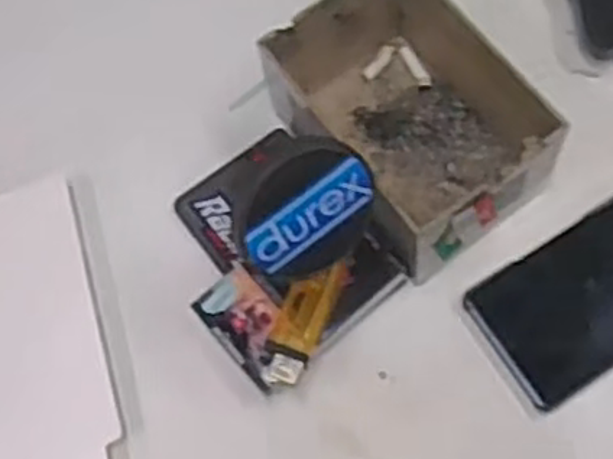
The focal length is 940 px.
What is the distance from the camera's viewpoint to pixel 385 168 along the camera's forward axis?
0.541 m

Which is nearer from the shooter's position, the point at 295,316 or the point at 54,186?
the point at 295,316

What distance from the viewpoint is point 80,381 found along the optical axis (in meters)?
0.502

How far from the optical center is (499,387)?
491 mm

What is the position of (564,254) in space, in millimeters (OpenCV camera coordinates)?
(141, 14, 505)

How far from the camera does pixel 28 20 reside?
60.5 centimetres

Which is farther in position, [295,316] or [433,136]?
[433,136]

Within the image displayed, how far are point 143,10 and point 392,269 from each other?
9.45 inches

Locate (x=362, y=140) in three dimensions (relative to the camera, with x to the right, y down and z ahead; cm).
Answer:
(3.3, -5.2, 54.9)

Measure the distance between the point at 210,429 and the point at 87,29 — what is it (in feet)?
0.869

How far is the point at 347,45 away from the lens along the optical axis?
54.9 centimetres

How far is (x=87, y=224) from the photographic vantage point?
1.811 ft

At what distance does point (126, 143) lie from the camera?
1.855 feet

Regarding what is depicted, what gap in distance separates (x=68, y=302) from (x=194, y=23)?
193 mm

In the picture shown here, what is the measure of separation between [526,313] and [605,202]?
0.079 metres

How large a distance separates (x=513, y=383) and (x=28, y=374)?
25.2 cm

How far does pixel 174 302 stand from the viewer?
52.9 centimetres

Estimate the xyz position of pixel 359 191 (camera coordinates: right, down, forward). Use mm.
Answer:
(24, -17, 419)

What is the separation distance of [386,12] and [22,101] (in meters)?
0.225

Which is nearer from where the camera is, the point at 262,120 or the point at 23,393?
the point at 23,393

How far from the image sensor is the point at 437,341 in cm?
50.1
